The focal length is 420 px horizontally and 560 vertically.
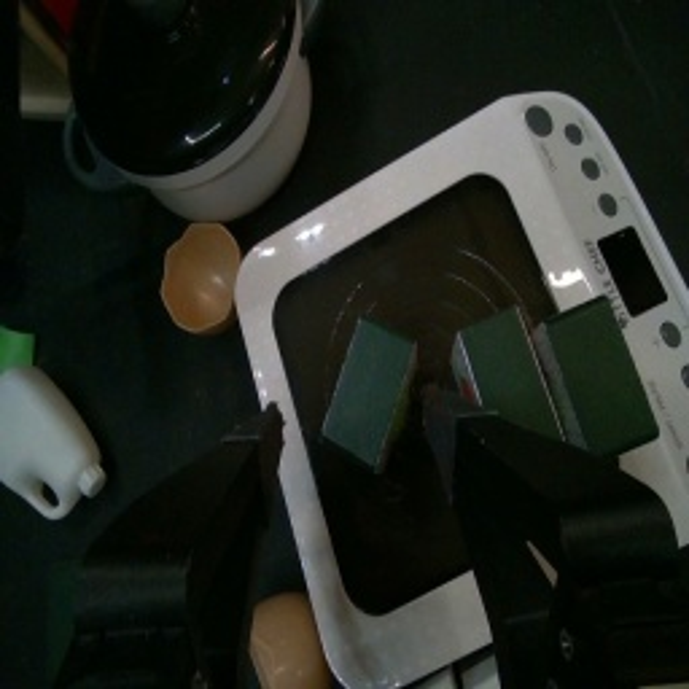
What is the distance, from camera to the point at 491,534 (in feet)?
0.365

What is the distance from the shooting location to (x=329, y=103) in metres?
0.245

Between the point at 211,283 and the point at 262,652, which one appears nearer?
the point at 262,652

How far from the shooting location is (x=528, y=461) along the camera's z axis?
9.0 cm

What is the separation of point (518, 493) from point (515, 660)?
0.035 m

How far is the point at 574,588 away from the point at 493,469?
0.027 meters

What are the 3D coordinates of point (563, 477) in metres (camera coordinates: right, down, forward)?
(0.045, 0.019, 0.082)

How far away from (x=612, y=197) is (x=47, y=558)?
321 millimetres

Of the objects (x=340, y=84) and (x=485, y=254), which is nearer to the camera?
(x=485, y=254)

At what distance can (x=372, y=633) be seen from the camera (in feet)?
0.543

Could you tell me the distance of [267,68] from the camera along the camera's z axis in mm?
186

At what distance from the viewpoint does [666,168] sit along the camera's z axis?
205 mm

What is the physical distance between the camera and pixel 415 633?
0.163 metres

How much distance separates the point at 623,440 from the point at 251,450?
0.370 ft

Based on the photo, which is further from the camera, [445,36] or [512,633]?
[445,36]

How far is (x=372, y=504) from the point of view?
17.7cm

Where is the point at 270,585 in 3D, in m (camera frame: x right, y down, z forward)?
(-0.033, 0.088, 0.207)

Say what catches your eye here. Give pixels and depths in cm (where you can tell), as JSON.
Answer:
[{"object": "white kitchen scale", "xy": [456, 378]}, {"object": "black lid", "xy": [195, 109], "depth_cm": 18.6}, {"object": "white bottle", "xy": [44, 445], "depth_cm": 21.9}, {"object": "brown egg", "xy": [200, 270], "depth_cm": 22.6}]
